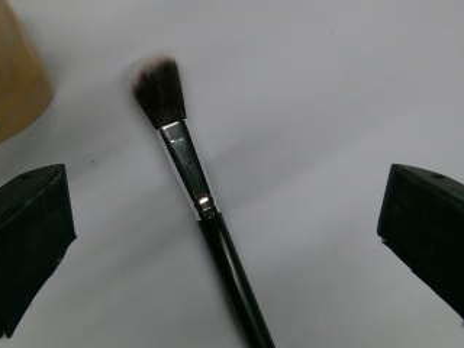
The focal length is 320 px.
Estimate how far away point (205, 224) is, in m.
0.147
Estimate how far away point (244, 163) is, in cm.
15.3
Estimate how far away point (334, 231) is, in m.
0.156
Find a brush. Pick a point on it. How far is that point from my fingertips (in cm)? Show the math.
Where the fingertips would meet: pixel (232, 179), depth ≈ 11.2 cm
Brush: pixel (155, 81), depth ≈ 14.5 cm
Forward = object depth - fingertip depth = 14.5 - 11.2 = 3.3 cm
Right of the fingertips ≈ -3.2 cm
Down from the fingertips ≈ -4.4 cm
Straight-line distance = sqrt(forward^2 + right^2 + down^2) = sqrt(3.3^2 + (-3.2)^2 + (-4.4)^2) = 6.4 cm
